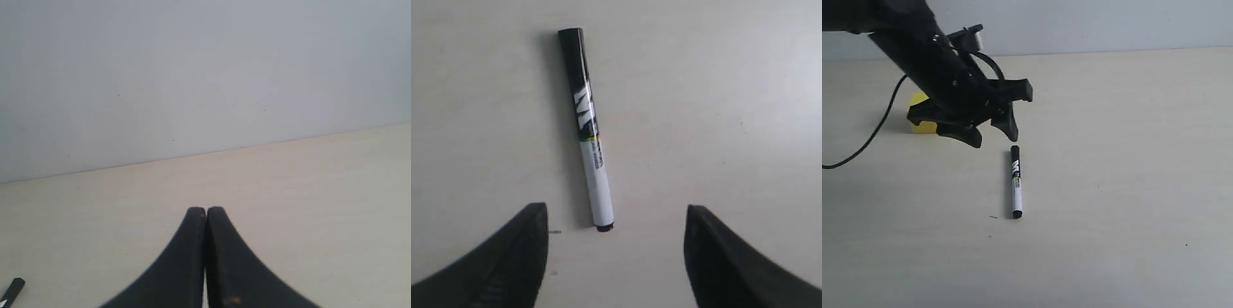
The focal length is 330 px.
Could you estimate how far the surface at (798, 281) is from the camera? 74 millimeters
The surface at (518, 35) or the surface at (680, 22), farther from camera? the surface at (680, 22)
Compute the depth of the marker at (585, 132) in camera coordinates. 229 millimeters
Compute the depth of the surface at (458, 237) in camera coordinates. 221 millimeters
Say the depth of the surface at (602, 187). 243 millimeters
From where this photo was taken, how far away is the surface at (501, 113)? 216 millimeters
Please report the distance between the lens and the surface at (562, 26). 219 millimeters
